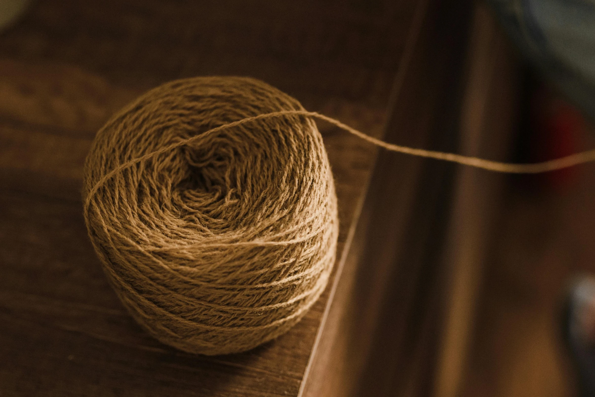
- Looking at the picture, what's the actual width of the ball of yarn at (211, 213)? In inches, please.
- roughly 3.9 in
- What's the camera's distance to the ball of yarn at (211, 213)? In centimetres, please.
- Estimated at 27.8 cm.
